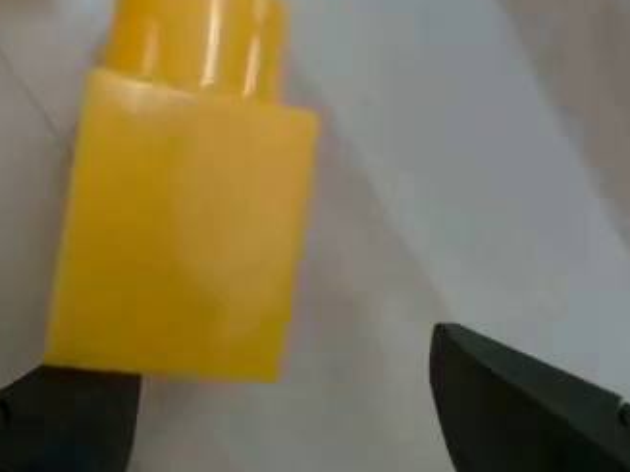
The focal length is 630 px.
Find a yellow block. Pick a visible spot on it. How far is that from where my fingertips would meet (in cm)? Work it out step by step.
Where the fingertips would meet: at (290, 346), depth ≈ 10.9 cm
Yellow block: at (193, 168), depth ≈ 8.4 cm
Ahead = object depth - fingertip depth = 8.4 - 10.9 = -2.5 cm
Right of the fingertips ≈ -1.5 cm
Down from the fingertips ≈ -2.8 cm
Straight-line distance = √(ahead² + right² + down²) = √((-2.5)² + (-1.5)² + (-2.8)²) = 4.0 cm
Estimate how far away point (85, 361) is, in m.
0.083
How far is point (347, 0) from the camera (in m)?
0.119
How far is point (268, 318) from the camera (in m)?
0.087
